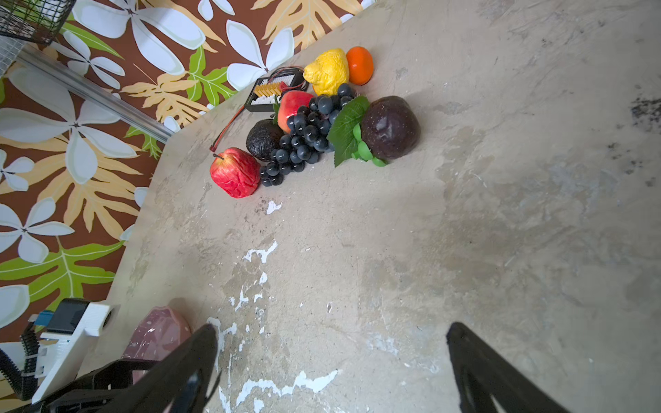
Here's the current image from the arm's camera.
Of pixel [369, 15] and pixel [519, 68], the more remote from the camera is pixel [369, 15].
In this image, the depth of pixel [279, 308] is roughly 27.9 centimeters.
The distance of pixel [519, 68] from pixel [279, 308] is about 34.5 centimeters.
Relative to the camera, pixel [61, 133] sits at a depth of 60.1 centimeters.
Pixel [516, 310] and pixel [175, 32] sit about 71.6 centimeters from each other.
